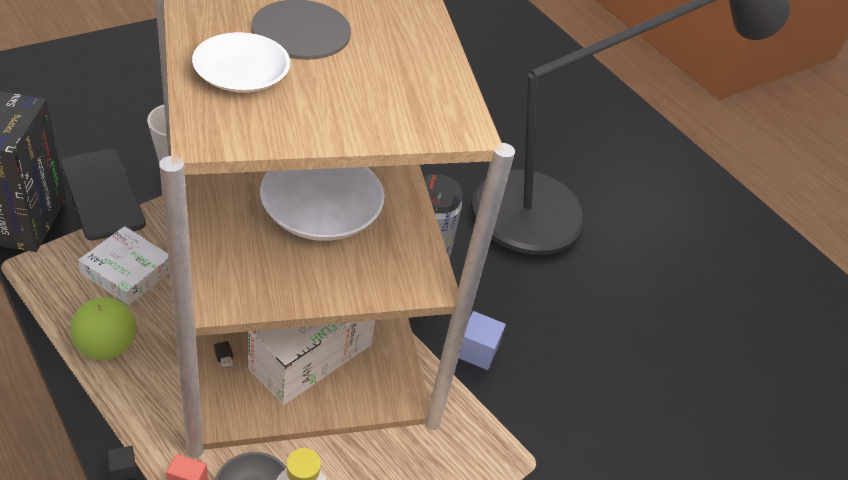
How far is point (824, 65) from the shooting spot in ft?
9.754

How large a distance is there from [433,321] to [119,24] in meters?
1.852

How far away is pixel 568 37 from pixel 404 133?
38.34 inches

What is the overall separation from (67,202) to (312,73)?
56.5 centimetres

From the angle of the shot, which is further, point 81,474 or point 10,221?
point 81,474

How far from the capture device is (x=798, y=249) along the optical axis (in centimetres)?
132.5

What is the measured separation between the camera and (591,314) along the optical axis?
1183mm

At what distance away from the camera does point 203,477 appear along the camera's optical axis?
0.929 metres

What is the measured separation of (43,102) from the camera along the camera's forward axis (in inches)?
42.18

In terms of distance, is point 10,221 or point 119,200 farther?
point 119,200

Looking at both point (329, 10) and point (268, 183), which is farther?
point (268, 183)

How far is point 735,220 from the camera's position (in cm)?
135.0

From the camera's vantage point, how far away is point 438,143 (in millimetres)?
736

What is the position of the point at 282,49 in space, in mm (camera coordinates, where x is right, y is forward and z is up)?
(-119, 768, 160)

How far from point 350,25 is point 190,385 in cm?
37.0

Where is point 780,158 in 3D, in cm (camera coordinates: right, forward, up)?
(101.4, 259.4, 23.2)

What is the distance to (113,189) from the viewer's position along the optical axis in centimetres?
120.5
